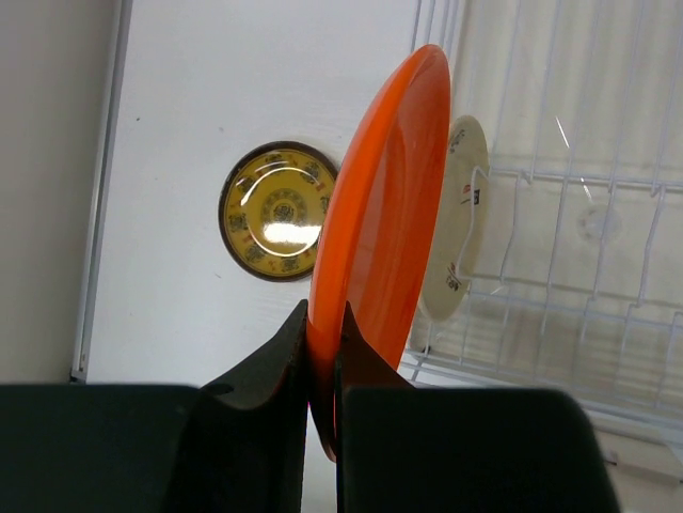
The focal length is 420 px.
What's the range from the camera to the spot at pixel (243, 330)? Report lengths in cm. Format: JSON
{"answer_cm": 47.7}
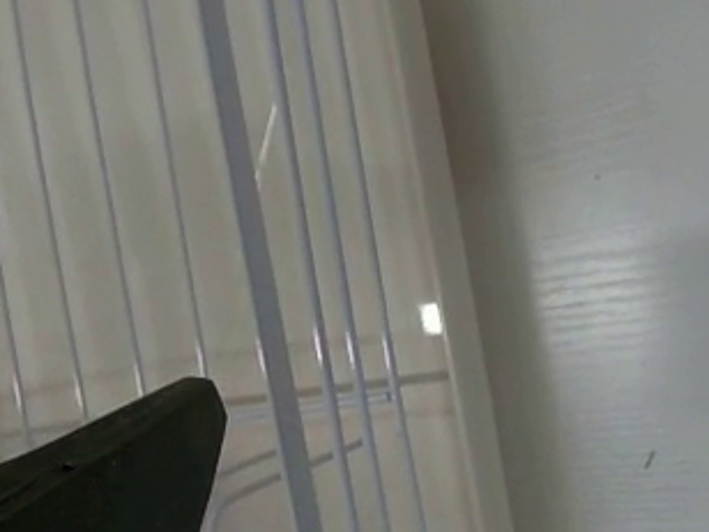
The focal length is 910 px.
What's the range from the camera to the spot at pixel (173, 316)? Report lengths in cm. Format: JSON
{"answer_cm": 38.2}
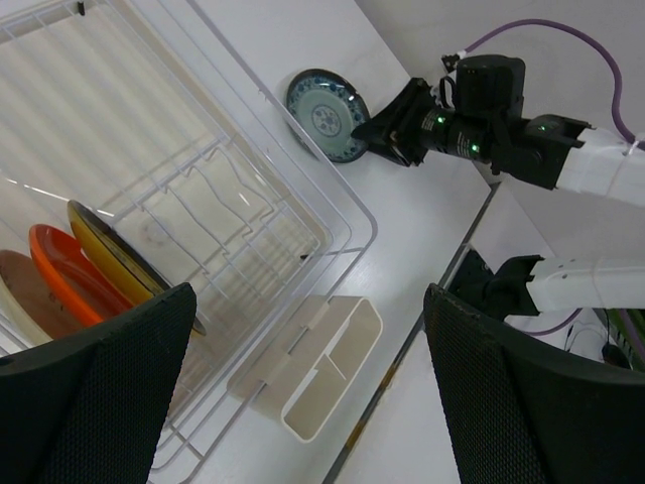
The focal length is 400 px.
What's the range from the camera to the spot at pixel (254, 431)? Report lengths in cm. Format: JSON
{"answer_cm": 45.5}
